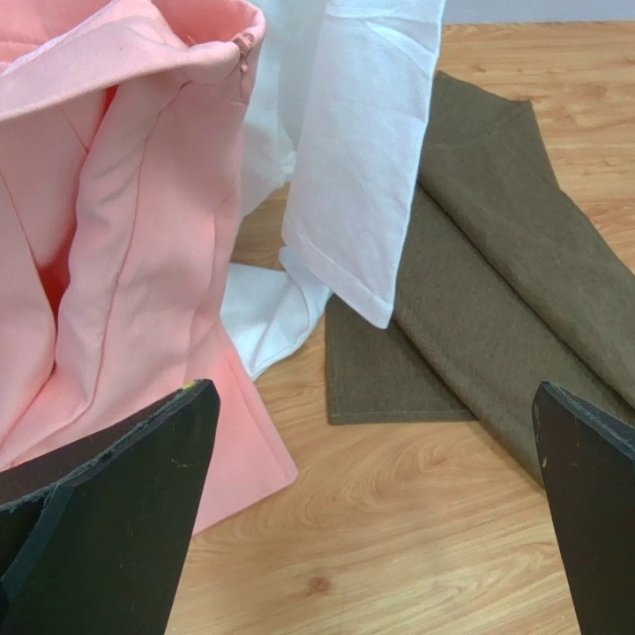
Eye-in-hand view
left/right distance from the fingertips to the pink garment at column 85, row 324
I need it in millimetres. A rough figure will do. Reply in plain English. Close to 159 mm to the left.
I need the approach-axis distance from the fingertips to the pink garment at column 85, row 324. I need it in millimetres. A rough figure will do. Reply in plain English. That'd be 115 mm.
